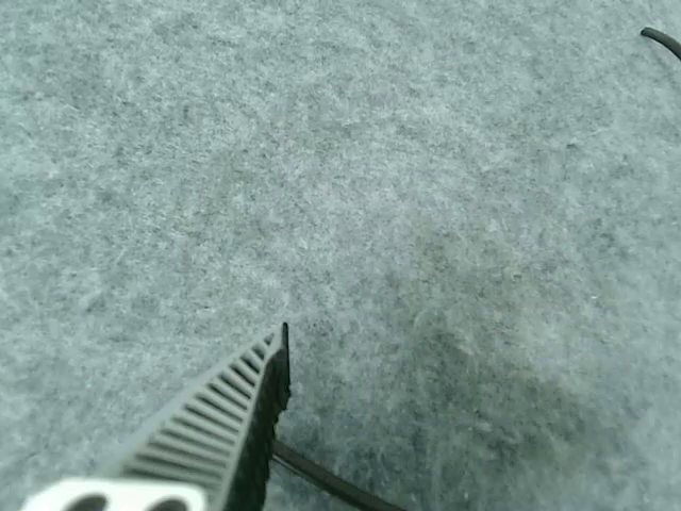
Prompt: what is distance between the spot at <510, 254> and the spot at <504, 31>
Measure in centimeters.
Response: 12 centimeters.

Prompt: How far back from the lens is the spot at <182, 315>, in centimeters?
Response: 16 centimeters.

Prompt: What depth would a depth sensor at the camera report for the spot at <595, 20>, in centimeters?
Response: 27 centimeters.

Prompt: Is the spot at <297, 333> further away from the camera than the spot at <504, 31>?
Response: Nope.

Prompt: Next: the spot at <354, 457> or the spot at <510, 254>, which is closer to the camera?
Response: The spot at <354, 457>.

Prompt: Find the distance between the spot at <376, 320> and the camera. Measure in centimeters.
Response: 17 centimeters.

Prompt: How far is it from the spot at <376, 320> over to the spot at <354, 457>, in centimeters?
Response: 5 centimeters.

